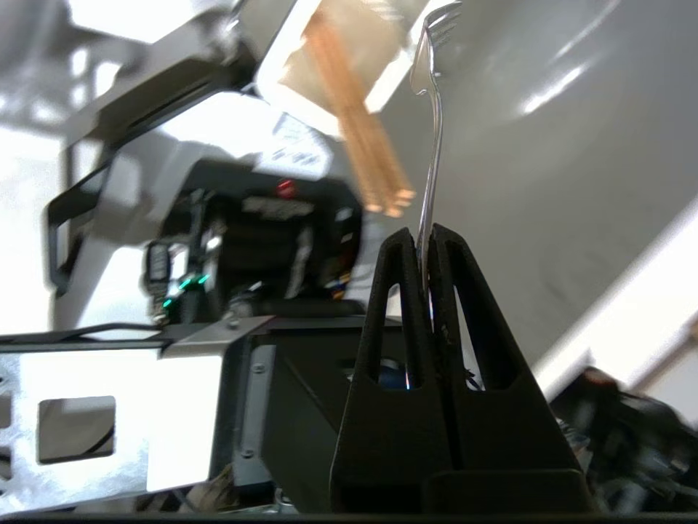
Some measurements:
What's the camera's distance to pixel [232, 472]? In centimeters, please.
44.2 centimeters
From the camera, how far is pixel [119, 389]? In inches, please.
15.2 inches
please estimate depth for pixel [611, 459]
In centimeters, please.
50.0 centimeters
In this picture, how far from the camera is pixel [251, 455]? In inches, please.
17.5 inches
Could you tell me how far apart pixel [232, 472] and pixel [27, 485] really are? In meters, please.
0.156 meters
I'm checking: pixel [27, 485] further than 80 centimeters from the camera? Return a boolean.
false
